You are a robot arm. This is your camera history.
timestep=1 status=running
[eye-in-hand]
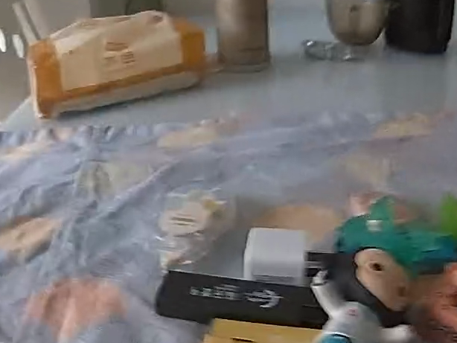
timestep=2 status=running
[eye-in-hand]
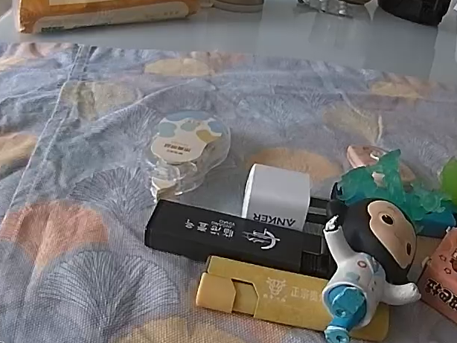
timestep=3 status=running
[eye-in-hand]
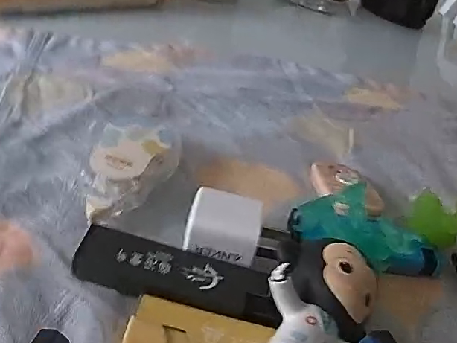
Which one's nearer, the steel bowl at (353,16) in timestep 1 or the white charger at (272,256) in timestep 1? The white charger.
